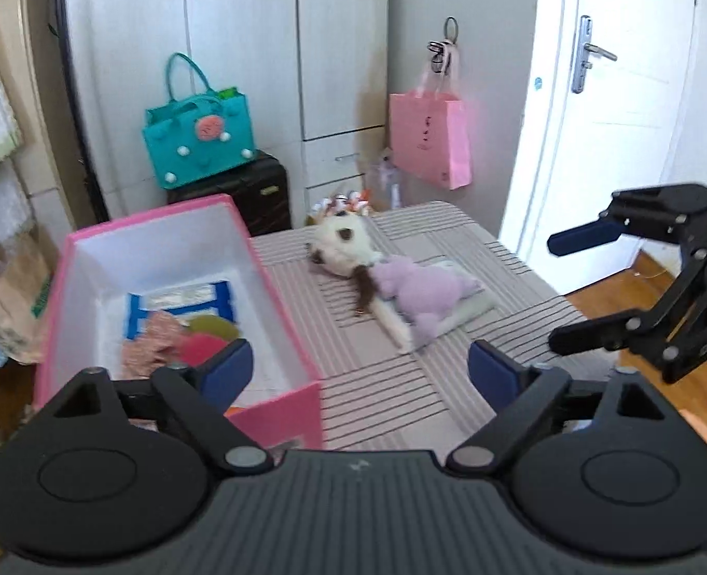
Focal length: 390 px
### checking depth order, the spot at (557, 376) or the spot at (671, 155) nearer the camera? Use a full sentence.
Of the spot at (557, 376) and the spot at (671, 155), the shallower in depth is the spot at (557, 376).

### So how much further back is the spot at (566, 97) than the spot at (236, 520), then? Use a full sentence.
Relative to the spot at (236, 520), the spot at (566, 97) is further back by 29.1 inches.

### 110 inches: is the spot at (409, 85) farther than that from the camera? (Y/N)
N.

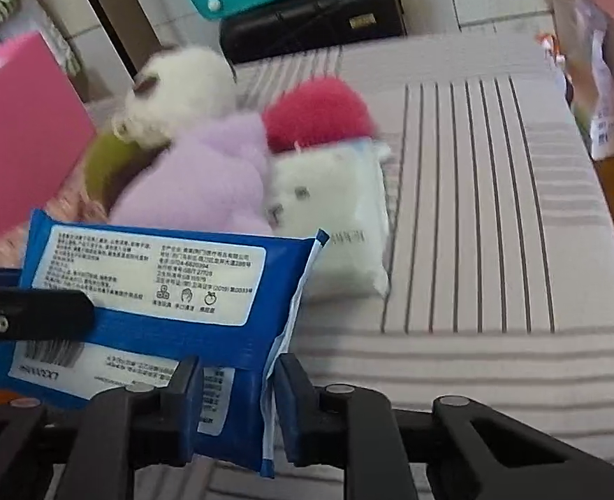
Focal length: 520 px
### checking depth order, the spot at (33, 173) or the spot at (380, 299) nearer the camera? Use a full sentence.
Of the spot at (33, 173) and the spot at (380, 299), the shallower in depth is the spot at (380, 299).

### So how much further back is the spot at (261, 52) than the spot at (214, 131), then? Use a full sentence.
Relative to the spot at (214, 131), the spot at (261, 52) is further back by 26.0 inches.

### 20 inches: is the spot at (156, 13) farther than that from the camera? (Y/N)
Y.

